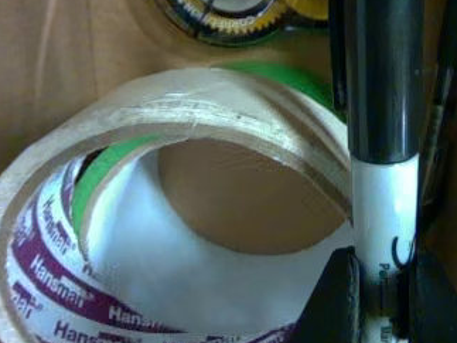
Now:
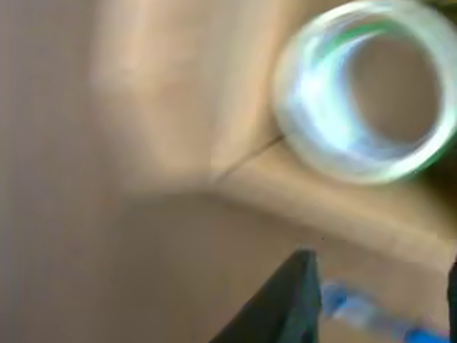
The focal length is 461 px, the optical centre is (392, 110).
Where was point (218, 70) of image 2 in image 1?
out of view
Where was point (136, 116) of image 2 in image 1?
out of view
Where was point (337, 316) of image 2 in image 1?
out of view
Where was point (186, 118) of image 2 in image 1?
out of view
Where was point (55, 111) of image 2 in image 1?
out of view
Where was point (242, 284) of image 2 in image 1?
out of view
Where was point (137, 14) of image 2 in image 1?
out of view
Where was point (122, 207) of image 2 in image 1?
out of view
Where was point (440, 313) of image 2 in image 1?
out of view
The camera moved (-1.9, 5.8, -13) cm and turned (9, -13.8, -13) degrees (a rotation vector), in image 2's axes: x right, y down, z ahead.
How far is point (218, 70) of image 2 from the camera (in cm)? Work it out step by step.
Same point in image 1: out of view, so can't triangulate
Estimated depth ≈ 33.2 cm
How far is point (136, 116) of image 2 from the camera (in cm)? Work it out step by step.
Same point in image 1: out of view, so can't triangulate
Estimated depth ≈ 35.1 cm
